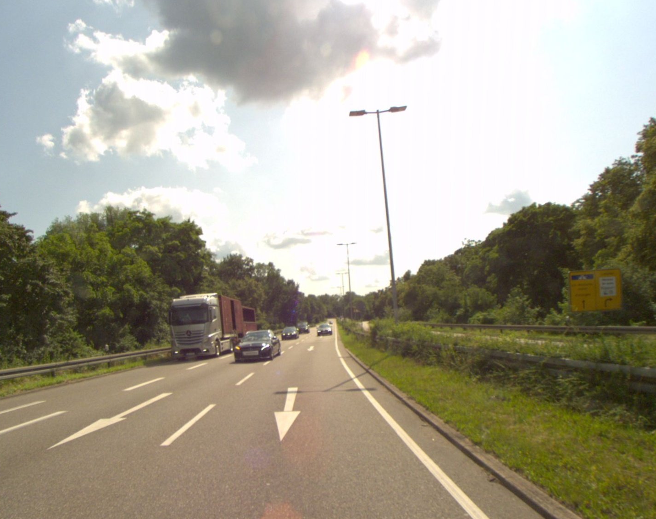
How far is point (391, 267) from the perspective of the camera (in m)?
17.9

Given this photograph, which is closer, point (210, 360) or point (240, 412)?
point (240, 412)

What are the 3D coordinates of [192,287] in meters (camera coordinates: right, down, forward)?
(-15.36, 3.18, 45.45)

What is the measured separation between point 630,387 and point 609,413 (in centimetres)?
53

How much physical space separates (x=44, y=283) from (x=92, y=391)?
892 cm

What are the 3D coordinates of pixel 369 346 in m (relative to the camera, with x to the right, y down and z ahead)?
(2.12, 4.87, 22.76)

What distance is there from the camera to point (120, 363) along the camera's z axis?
2024 centimetres

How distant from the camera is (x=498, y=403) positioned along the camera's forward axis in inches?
277

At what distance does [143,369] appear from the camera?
1980 centimetres

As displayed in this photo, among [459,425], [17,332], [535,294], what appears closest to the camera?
[459,425]

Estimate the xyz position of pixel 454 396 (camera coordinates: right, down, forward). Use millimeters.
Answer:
(2411, 2668, 8040)

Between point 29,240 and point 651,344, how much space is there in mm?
27845

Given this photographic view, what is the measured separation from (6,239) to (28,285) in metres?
2.15

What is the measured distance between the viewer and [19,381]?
1289 cm

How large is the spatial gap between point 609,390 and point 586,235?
46.8 m

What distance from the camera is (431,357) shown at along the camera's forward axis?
12119 mm

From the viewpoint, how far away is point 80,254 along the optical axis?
2845 centimetres

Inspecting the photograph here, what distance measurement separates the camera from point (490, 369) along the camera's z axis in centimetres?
860

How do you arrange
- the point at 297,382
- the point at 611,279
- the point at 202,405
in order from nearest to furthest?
1. the point at 202,405
2. the point at 297,382
3. the point at 611,279

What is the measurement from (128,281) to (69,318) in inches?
413

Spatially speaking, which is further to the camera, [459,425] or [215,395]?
[215,395]

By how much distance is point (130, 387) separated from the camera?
40.9ft

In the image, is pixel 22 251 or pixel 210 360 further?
pixel 210 360
